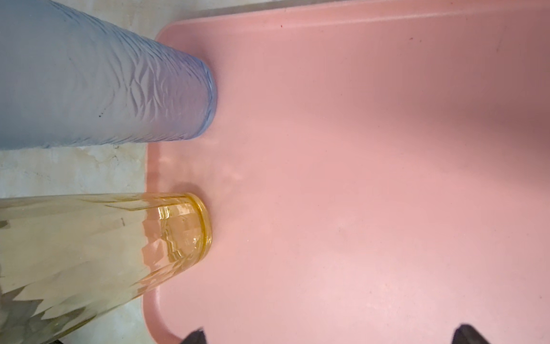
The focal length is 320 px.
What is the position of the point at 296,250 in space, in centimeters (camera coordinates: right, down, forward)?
(1.7, 5.3, 23.7)

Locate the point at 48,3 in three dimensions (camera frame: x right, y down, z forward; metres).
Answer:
(-0.115, -0.082, 0.188)

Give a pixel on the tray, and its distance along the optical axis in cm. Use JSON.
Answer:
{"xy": [480, 186], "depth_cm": 16.1}

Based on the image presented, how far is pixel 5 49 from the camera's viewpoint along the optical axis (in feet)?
0.530

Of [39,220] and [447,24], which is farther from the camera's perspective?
[39,220]

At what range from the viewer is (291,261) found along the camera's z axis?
0.240m

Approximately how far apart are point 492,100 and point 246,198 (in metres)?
0.183

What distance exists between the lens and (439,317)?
17.9cm

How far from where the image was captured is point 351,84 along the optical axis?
20.3 centimetres

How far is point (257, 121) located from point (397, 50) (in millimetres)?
115

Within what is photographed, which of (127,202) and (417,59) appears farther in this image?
(127,202)

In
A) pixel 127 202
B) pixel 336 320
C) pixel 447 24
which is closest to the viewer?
pixel 447 24

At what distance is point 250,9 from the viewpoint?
25.3 centimetres

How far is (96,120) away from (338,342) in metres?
0.200

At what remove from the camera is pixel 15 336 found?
0.184 metres

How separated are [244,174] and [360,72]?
11.7 centimetres

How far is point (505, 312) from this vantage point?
158mm

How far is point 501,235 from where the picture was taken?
0.156m
